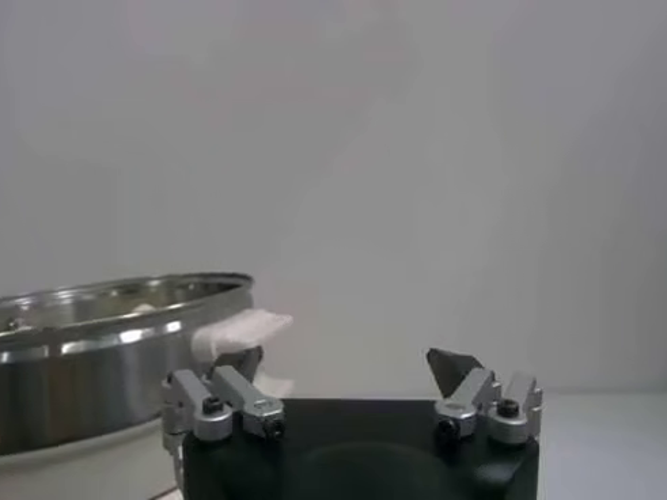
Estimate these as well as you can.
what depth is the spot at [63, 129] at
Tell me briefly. Close to 66.6 centimeters.
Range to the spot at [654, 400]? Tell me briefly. It's about 56.8 centimeters away.
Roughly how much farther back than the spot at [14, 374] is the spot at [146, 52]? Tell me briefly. 37.8 centimeters.
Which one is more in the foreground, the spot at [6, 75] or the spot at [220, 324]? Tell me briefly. The spot at [220, 324], it seems.
